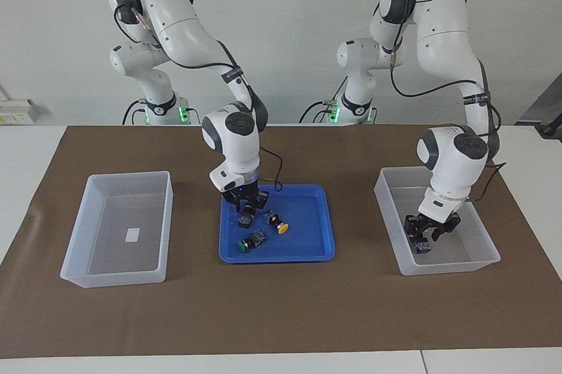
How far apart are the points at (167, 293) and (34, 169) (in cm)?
67.5
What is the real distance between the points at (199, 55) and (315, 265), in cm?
63.9
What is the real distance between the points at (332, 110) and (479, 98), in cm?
72.0
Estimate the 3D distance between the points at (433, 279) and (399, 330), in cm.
18.6
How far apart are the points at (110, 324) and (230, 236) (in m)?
0.385
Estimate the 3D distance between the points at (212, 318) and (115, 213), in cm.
45.5
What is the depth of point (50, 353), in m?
0.772
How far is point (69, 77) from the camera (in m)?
1.742
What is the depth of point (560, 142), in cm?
123.9
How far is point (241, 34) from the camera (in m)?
1.595
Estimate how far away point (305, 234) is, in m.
0.971
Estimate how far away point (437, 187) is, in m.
0.756
